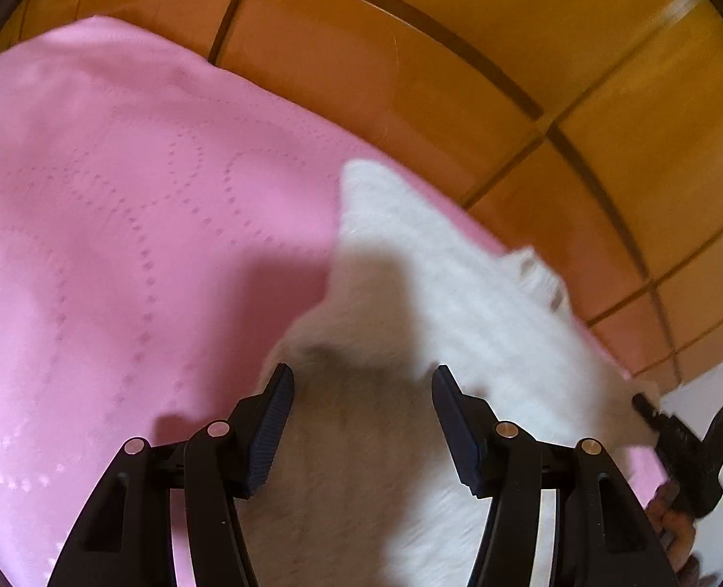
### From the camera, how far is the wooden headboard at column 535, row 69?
21.9 cm.

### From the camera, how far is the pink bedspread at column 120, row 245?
10.5 cm.

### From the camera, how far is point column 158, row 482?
5.6 cm.

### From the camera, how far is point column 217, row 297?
12.3 cm.

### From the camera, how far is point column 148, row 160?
13.6 cm.

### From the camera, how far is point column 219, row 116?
20.1 cm.

